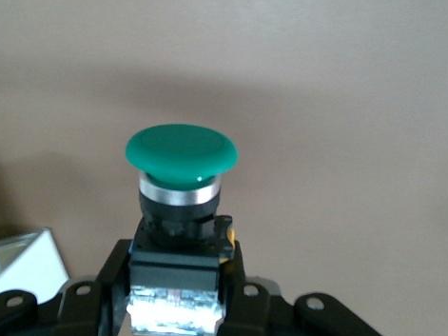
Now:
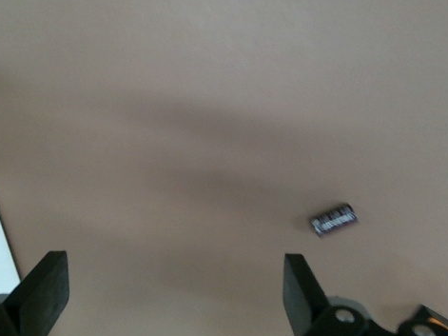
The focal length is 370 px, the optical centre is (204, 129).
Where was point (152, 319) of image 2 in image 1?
out of view
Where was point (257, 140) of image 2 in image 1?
[447, 159]
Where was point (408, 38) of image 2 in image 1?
out of view
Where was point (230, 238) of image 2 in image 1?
[396, 294]
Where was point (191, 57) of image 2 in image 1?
[355, 40]
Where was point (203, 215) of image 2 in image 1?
[359, 265]
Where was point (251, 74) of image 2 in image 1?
[447, 63]
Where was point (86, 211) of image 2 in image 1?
hidden
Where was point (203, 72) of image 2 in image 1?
[371, 63]
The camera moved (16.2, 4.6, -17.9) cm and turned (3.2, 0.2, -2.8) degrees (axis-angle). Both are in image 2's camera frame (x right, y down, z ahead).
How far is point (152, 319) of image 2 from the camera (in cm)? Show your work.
Match in image 1: out of view, so can't triangulate
Depth ~ 61.4 cm
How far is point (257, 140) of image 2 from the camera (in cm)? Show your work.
Match in image 1: (447, 159)
Lens distortion: small
With the camera's turn undone = (447, 159) rotated by (-3.2, -0.2, 2.8) degrees = (445, 192)
Disparity in x = 445 - 257 = 188 px
Pixels from centre = 445 - 204 = 241 px
Depth = (focal length * move right - pixels from centre * move ahead) / disparity = (370 * 16.2 - 241 * (-17.9)) / 188 = (5994 - (-4313.9)) / 188 = 10307.9 / 188 = 54.8 cm
